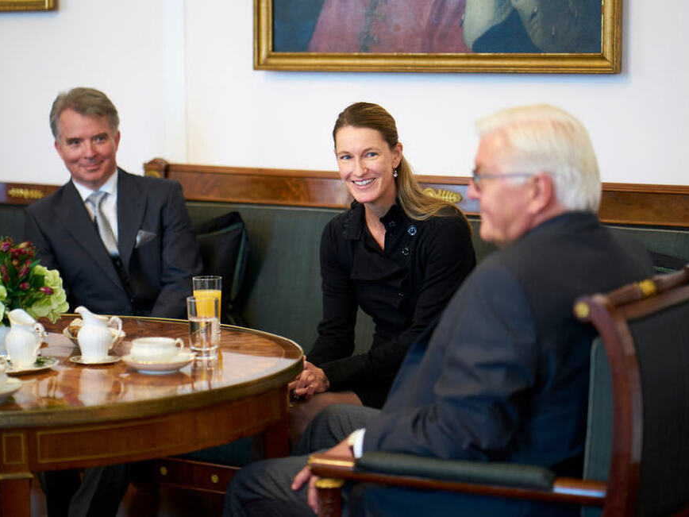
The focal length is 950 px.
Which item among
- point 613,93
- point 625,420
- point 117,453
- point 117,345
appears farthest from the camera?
point 613,93

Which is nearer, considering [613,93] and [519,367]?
[519,367]

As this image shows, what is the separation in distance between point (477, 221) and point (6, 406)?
2.20 m

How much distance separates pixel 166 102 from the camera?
15.0 feet

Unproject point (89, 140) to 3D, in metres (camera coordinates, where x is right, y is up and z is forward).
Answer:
(-1.01, 0.47, 3.73)

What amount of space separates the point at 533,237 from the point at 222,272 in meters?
2.35

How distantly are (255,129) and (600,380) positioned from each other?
295 centimetres

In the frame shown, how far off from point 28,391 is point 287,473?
0.64 m

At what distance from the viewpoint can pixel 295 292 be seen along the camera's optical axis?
4.07m

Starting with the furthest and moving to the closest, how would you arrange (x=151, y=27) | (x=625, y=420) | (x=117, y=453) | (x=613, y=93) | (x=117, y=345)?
(x=151, y=27), (x=613, y=93), (x=117, y=345), (x=117, y=453), (x=625, y=420)

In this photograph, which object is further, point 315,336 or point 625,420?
point 315,336

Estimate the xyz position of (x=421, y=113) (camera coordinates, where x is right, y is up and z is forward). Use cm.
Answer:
(33, 64, 414)

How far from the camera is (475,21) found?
400cm

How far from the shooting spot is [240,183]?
4.28 m

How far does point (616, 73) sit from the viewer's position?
150 inches

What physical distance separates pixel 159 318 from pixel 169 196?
0.66 meters

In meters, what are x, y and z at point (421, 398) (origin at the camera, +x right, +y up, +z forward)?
(0.16, -0.28, 1.92)

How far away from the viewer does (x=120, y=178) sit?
385cm

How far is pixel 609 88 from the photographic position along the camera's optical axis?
386 centimetres

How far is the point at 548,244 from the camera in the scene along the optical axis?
1807 mm

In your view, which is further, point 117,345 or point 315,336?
point 315,336

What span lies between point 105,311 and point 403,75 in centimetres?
163

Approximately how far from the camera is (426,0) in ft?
13.3
